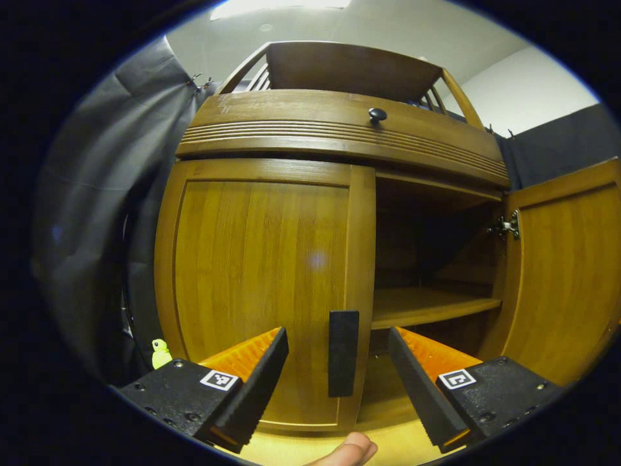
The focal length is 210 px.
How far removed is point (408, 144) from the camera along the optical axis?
0.23 m

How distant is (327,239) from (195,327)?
0.15 meters

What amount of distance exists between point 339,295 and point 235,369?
0.10 m

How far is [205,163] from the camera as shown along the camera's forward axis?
168 mm

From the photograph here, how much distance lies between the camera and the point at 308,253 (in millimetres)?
159

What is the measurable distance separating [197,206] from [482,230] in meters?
0.45

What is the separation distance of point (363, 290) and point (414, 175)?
0.606ft

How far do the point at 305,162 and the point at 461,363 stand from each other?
199mm

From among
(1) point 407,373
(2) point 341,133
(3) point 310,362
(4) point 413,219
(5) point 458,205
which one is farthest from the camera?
(4) point 413,219

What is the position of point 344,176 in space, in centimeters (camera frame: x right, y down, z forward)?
(2.8, -5.6, 17.0)

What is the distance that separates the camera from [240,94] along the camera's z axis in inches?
8.86

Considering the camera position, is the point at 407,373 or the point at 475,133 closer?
the point at 407,373

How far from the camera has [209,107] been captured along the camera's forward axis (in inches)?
8.35

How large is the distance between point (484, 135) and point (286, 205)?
0.39 metres

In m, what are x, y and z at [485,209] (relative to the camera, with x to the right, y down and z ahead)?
(0.329, -0.054, 0.287)

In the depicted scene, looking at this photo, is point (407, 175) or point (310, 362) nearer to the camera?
point (310, 362)

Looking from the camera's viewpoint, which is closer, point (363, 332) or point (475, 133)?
point (363, 332)

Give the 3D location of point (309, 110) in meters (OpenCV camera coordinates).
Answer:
(-0.007, -0.181, 0.228)

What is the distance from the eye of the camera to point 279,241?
0.524 ft

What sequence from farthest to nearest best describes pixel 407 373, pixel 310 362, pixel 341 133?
pixel 341 133 > pixel 310 362 > pixel 407 373

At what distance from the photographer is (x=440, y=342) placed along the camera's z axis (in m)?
0.39

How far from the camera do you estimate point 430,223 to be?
501 mm

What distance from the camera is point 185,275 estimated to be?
0.498ft
